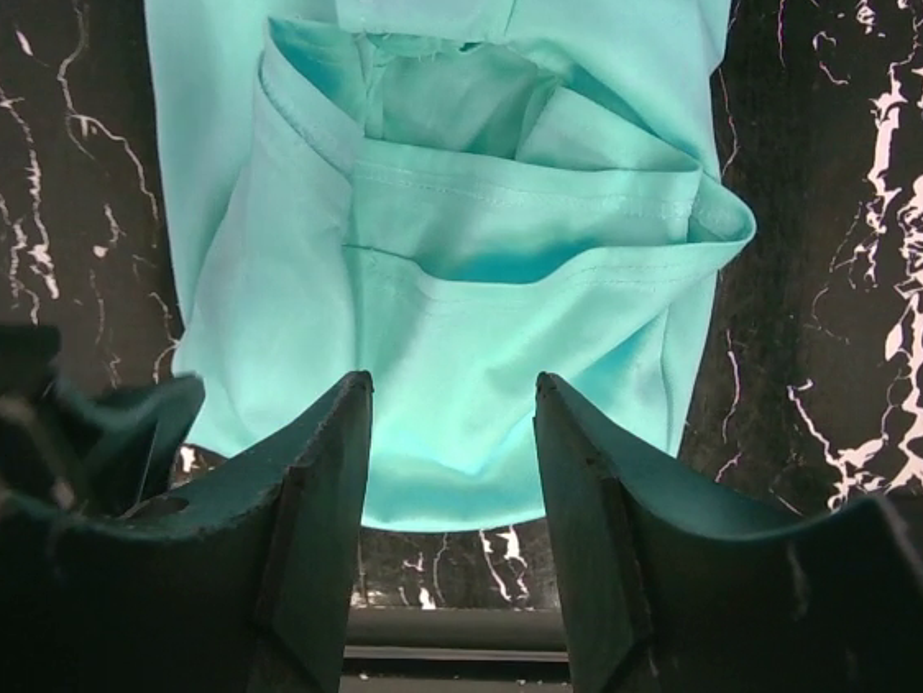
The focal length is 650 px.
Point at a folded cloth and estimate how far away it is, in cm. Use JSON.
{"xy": [468, 234], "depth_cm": 24.7}
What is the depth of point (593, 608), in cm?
9.0
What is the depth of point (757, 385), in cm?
28.7
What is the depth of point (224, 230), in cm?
26.3
